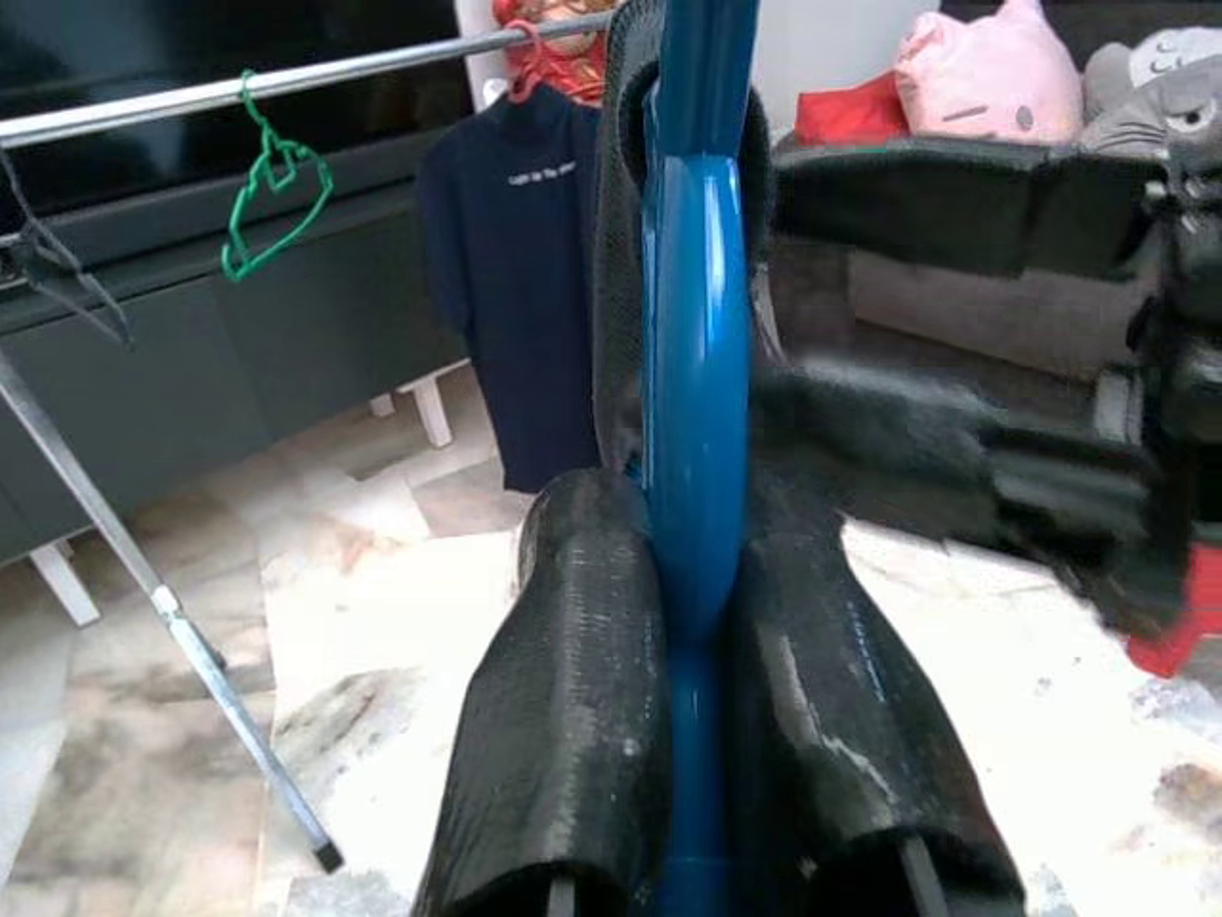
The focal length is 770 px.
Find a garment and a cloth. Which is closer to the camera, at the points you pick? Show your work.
Garment: pixel (506, 180), depth ~ 103.8 cm
Cloth: pixel (995, 77), depth ~ 126.3 cm
Comparison: 103.8 < 126.3
Closer: garment
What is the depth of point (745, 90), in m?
0.077
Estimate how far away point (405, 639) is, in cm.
119.9
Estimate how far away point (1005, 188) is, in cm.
14.5
